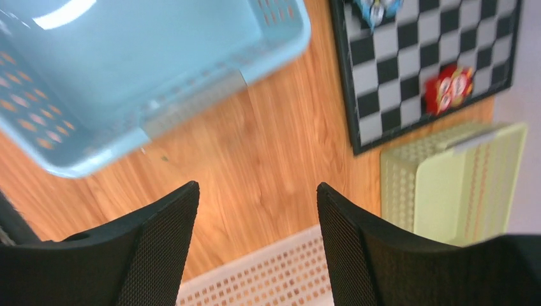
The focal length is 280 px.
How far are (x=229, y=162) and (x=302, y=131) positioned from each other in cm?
10.6

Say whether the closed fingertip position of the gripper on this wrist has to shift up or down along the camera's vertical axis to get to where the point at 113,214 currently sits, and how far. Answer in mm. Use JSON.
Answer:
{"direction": "down", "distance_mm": 54}

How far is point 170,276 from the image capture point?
0.351ft

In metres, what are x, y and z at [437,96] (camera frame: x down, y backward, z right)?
(-0.077, -0.383, 0.238)

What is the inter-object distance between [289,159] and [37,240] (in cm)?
30.8

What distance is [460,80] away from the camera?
0.388 meters

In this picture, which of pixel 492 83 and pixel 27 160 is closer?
pixel 27 160

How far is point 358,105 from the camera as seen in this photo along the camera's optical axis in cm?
36.4

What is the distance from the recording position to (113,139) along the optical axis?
19.4cm

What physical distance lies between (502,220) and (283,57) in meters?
0.519

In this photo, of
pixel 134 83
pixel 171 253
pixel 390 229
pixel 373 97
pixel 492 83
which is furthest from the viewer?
pixel 492 83

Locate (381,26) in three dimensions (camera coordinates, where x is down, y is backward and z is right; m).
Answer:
(-0.154, -0.336, 0.140)

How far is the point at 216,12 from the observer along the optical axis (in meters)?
0.262

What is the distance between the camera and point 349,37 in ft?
1.074

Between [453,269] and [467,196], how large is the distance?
1.969 ft

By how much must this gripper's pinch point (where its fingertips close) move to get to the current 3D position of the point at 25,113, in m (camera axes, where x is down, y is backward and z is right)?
(-0.045, -0.034, -0.157)

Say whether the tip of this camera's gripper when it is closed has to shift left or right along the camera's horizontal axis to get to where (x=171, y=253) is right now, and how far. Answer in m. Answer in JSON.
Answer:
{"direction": "left", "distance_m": 0.032}

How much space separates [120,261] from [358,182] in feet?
1.345

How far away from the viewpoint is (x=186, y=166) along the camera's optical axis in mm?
331

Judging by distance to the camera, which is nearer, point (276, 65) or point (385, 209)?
point (276, 65)

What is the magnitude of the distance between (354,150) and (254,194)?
0.501 ft

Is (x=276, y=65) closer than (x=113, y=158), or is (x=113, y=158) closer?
(x=113, y=158)

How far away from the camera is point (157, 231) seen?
0.094 metres

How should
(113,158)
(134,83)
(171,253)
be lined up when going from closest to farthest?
(171,253) < (113,158) < (134,83)

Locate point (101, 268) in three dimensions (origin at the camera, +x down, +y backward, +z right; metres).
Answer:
(0.027, -0.063, -0.039)

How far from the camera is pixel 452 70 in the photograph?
38.7cm

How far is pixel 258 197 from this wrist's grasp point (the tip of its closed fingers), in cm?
23.6
